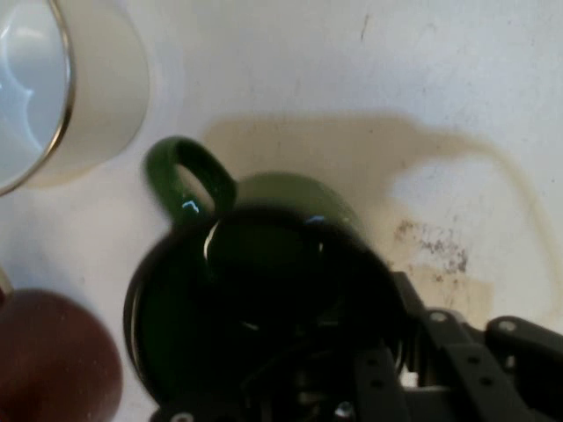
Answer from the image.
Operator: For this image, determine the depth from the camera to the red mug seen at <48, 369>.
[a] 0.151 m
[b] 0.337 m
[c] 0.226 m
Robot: c
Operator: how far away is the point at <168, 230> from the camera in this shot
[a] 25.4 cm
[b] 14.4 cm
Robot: a
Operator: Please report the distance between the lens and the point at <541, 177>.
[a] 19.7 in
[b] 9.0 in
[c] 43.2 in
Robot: b
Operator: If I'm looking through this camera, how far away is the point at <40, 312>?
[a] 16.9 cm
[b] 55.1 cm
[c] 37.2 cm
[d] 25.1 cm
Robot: d
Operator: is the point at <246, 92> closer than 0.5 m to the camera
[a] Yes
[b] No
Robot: a
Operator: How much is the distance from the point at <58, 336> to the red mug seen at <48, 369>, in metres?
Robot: 0.021 m
